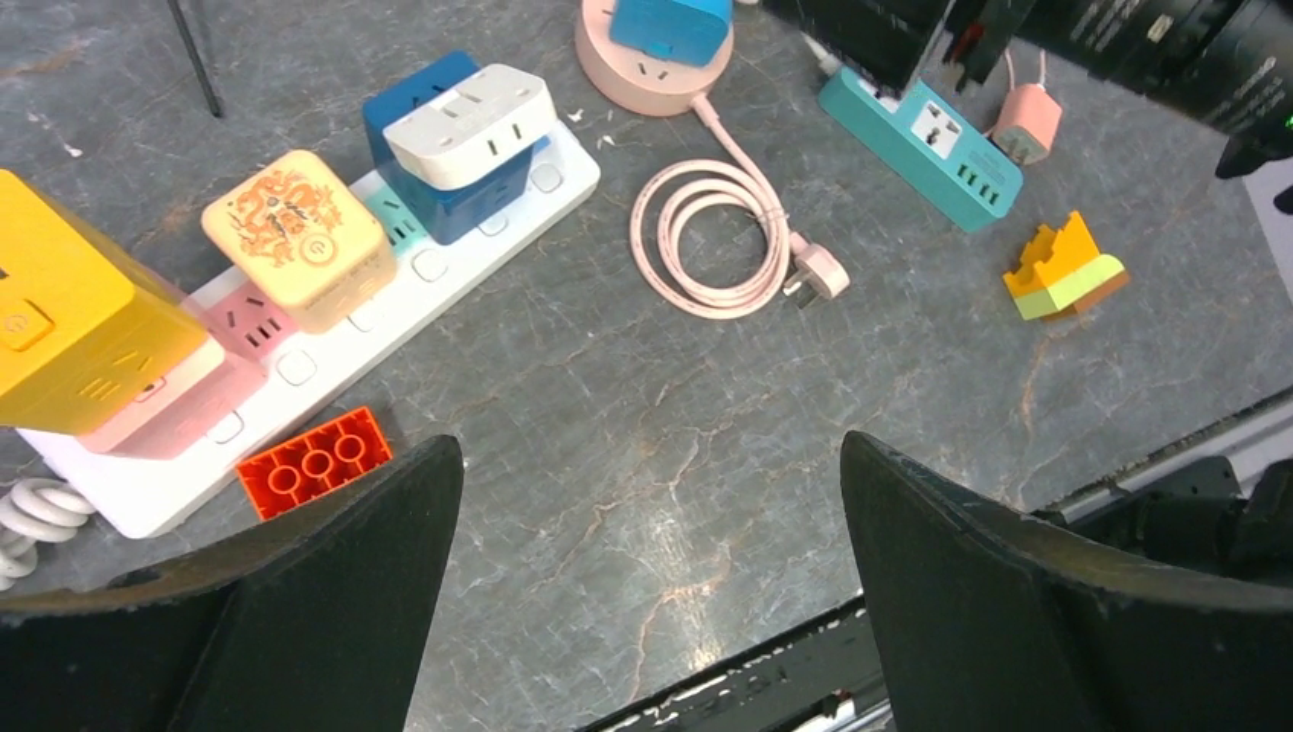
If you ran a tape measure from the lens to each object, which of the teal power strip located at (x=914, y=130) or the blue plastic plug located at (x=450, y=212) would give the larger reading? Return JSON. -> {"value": "the teal power strip"}
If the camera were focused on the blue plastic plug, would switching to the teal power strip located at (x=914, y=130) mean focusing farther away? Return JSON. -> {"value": "yes"}
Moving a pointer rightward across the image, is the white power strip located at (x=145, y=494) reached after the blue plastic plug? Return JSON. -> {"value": "no"}
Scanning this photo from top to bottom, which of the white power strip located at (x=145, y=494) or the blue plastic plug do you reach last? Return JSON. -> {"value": "the white power strip"}
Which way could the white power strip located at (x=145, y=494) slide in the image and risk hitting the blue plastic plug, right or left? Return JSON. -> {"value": "right"}
